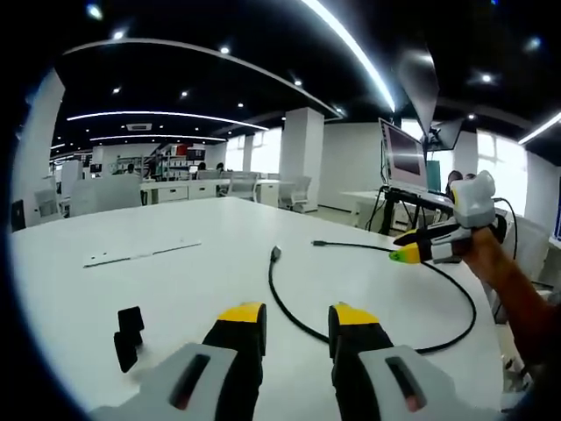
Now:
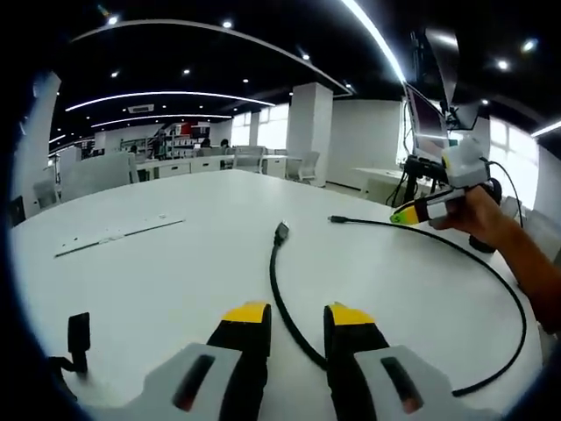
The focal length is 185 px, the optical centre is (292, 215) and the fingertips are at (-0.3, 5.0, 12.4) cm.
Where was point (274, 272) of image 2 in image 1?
[272, 282]
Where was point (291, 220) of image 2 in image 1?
[283, 244]
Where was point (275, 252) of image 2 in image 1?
[272, 267]
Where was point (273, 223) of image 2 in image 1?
[270, 246]
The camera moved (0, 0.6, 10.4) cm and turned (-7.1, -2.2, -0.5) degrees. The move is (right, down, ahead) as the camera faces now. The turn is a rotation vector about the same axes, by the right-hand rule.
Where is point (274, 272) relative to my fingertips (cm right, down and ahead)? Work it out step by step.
Same point in image 1: (272, 282)
Lens distortion: too large to triangulate
Estimated depth ≈ 17.4 cm
Right of the camera ≈ -1.8 cm
Down from the camera ≈ 5.5 cm
Offset = (right, down, depth) − fingertips = (-1.8, 5.5, 17.4) − (-0.3, 5.0, 12.4) = (-1.5, 0.5, 5.0) cm
Between the fingers? no
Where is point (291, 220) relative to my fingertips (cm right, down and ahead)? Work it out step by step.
Same point in image 1: (283, 244)
Lens distortion: small
With the camera's turn undone = (283, 244) rotated by (7.1, 2.2, 0.5) degrees = (290, 221)
Disparity in x = 290 − 291 = -1 px, too small to triangulate
Estimated depth ≈ 32.1 cm
Right of the camera = (x − centre x) × depth / focal length = (291 − 292) × 32.1 / 185 = -0.2 cm
Down from the camera = (y − centre y) × depth / focal length = (220 − 215) × 32.1 / 185 = 0.9 cm
Offset = (right, down, depth) − fingertips = (-0.2, 0.9, 32.1) − (-0.3, 5.0, 12.4) = (0.1, -4.1, 19.7) cm
Between the fingers? no
